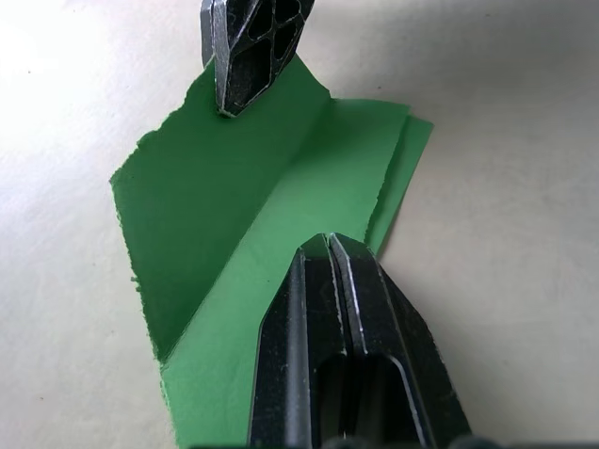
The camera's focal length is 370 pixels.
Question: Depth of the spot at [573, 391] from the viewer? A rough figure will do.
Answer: ~8 centimeters

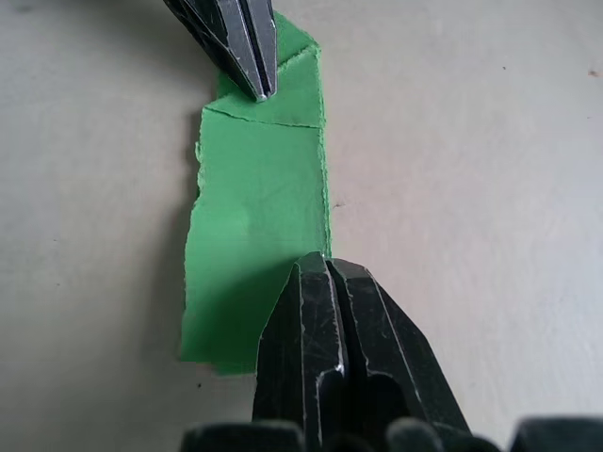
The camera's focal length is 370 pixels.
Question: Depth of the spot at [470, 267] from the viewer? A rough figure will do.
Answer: ~12 centimeters

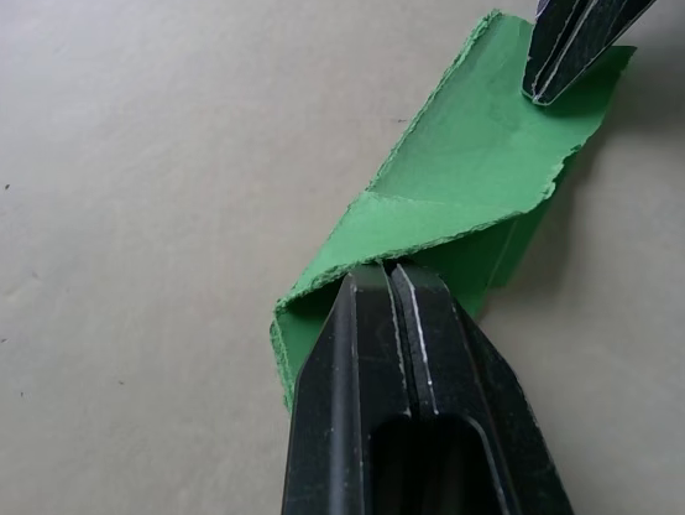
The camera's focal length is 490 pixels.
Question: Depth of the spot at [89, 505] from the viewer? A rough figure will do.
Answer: ~9 centimeters

